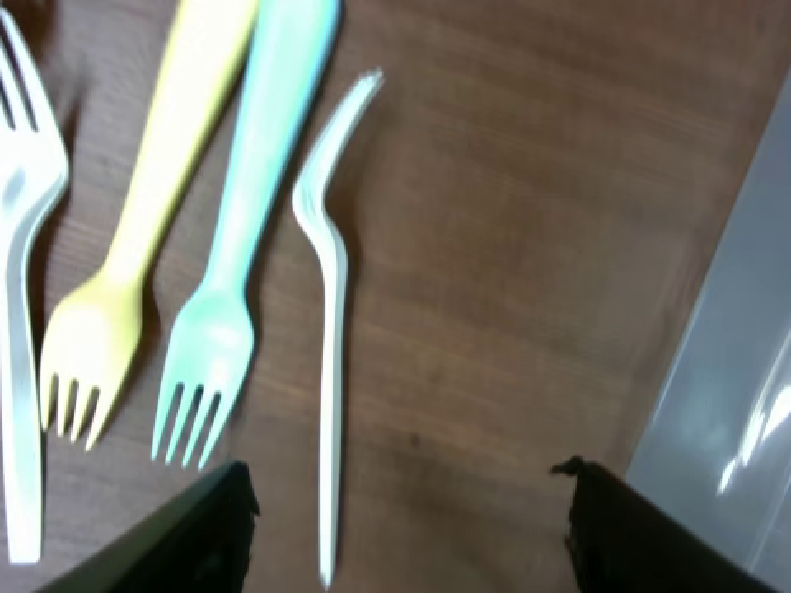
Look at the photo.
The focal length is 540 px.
Looking at the image, how far left or right of the fingertips is the white plastic fork at pixel (330,331)?
A) 3 centimetres left
B) 3 centimetres right
Answer: A
Looking down the gripper's axis, how far ahead of the tips is the white plastic fork at pixel (330,331)?
A) 8 centimetres
B) 6 centimetres
C) 4 centimetres
Answer: A
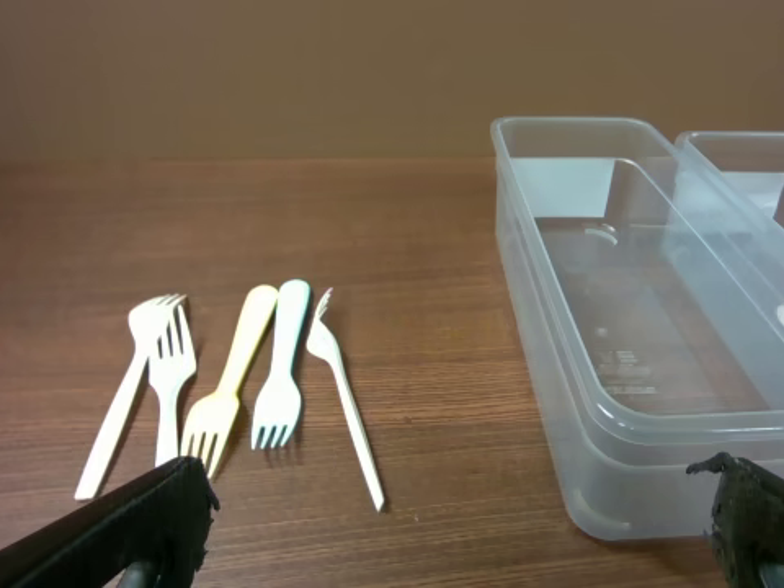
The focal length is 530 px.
Looking at the image, how far left or right of the fingertips is the forks at pixel (219,392)?
A) 14 centimetres left
B) 14 centimetres right
Answer: A
Looking down the gripper's axis, how far ahead of the tips is the forks at pixel (219,392)?
A) 18 centimetres
B) 39 centimetres
Answer: A
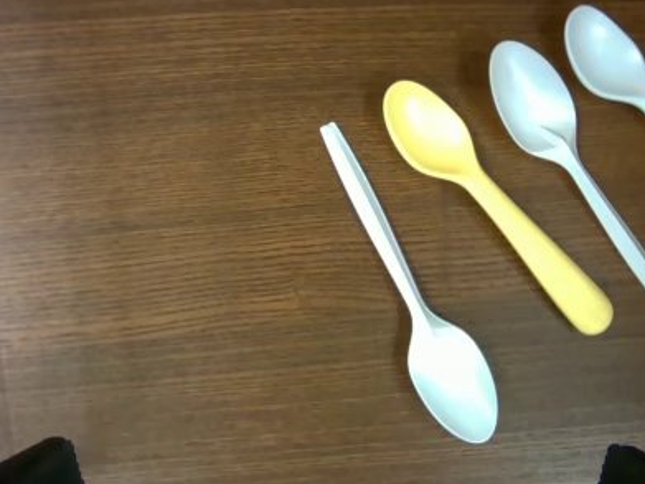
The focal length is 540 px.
Looking at the image, how far left or right of the fingertips is the yellow spoon at pixel (492,197)?
A) 7 centimetres left
B) 7 centimetres right
Answer: B
Looking down the gripper's axis, how far ahead of the tips is the white spoon at pixel (418,314)?
A) 22 centimetres
B) 32 centimetres
C) 15 centimetres
Answer: C
